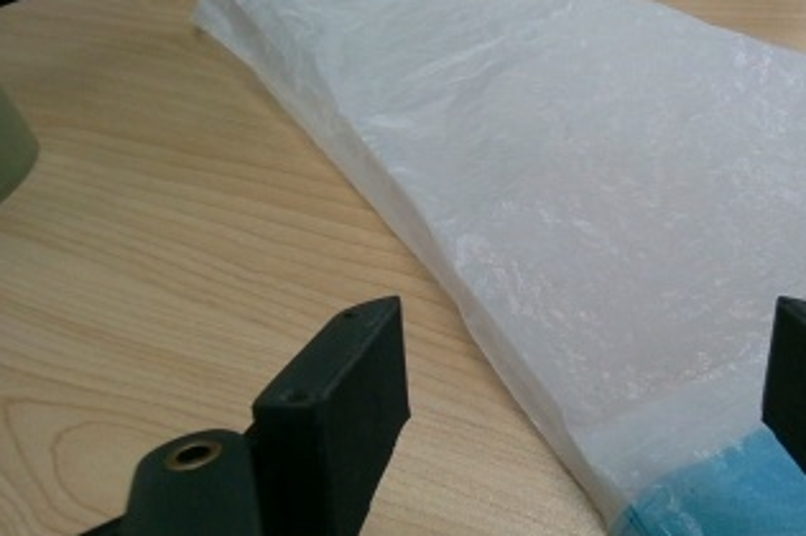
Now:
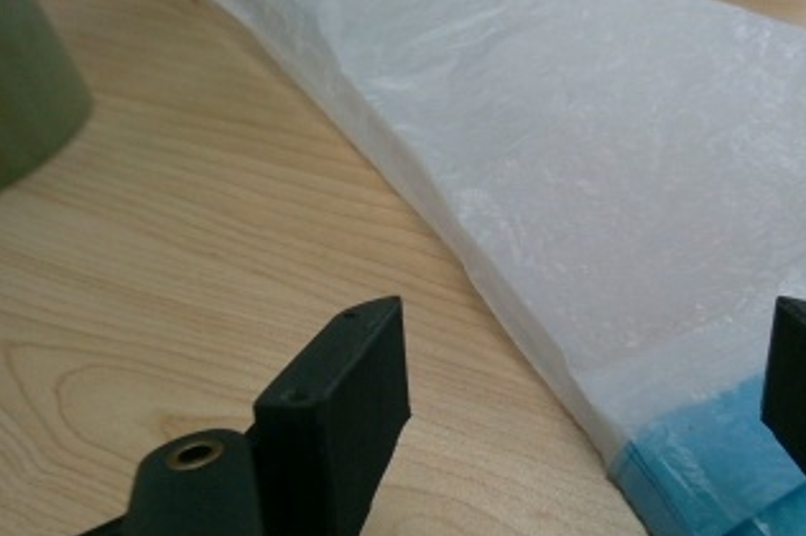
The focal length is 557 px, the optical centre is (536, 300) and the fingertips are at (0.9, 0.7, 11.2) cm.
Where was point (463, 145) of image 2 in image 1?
[460, 187]
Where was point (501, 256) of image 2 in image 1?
[497, 306]
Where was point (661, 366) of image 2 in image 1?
[663, 420]
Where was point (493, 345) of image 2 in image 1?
[491, 396]
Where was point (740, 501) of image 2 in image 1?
out of view
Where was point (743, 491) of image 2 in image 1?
out of view
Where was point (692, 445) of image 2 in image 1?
[694, 510]
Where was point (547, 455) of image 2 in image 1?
[547, 516]
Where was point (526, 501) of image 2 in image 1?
out of view
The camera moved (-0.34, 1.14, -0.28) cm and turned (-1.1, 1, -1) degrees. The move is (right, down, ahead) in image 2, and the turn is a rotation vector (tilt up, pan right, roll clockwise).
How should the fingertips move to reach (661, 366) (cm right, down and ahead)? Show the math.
In image 1: (663, 420)
Lens distortion: small
Without the rotation = (663, 420) rotated by (1.1, -1, 1) degrees = (650, 411)
Parallax in y = 411 - 366 = 45 px
Pixels from centre = 411 - 300 = 111 px
Depth = (focal length * move down - pixels from centre * move ahead) / parallax = (557 * 1.14 - 111 * (-0.28)) / 45 = (634.98 - (-31.08)) / 45 = 666.06 / 45 = 14.8 cm
Right of the camera = (x - centre x) * depth / focal length = (661 - 536) * 14.8 / 557 = 3.3 cm
Down from the camera = (y - centre y) * depth / focal length = (366 - 300) * 14.8 / 557 = 1.8 cm
From the fingertips = (right, down, depth) - fingertips = (3.3, 1.8, 14.8) - (0.9, 0.7, 11.2) = (2.4, 1.1, 3.6) cm
Would the fingertips close on that exact spot? no
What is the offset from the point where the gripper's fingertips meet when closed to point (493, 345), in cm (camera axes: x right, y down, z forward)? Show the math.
In image 1: (491, 396)
Lens distortion: small
Without the rotation = (491, 396) rotated by (1.1, -1, 1) degrees = (480, 384)
Parallax in y = 384 - 345 = 39 px
Pixels from centre = 384 - 300 = 84 px
Depth = (focal length * move down - pixels from centre * move ahead) / parallax = (557 * 1.14 - 84 * (-0.28)) / 39 = (634.98 - (-23.52)) / 39 = 658.5 / 39 = 16.9 cm
Right of the camera = (x - centre x) * depth / focal length = (493 - 536) * 16.9 / 557 = -1.3 cm
Down from the camera = (y - centre y) * depth / focal length = (345 - 300) * 16.9 / 557 = 1.4 cm
From the fingertips = (right, down, depth) - fingertips = (-1.3, 1.4, 16.9) - (0.9, 0.7, 11.2) = (-2.2, 0.7, 5.7) cm
Would the fingertips close on that exact spot? no
